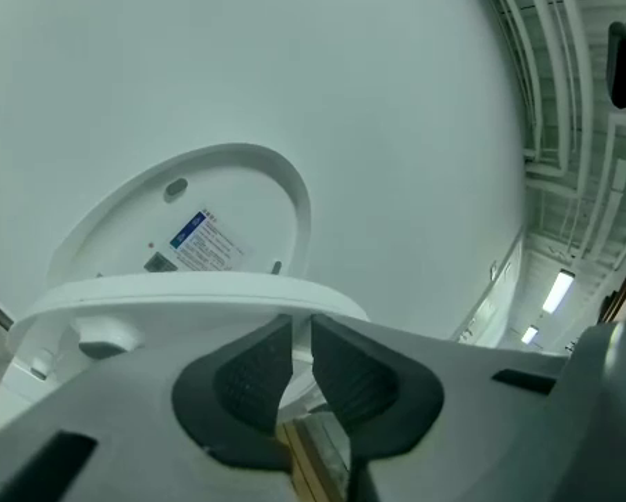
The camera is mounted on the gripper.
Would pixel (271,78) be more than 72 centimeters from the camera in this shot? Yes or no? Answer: no
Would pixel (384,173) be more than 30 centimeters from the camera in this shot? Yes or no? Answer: yes
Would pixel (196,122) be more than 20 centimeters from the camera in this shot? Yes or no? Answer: yes
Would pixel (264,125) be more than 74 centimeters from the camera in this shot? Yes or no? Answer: no
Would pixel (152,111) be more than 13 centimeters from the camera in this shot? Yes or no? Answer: yes
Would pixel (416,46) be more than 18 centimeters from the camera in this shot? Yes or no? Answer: yes
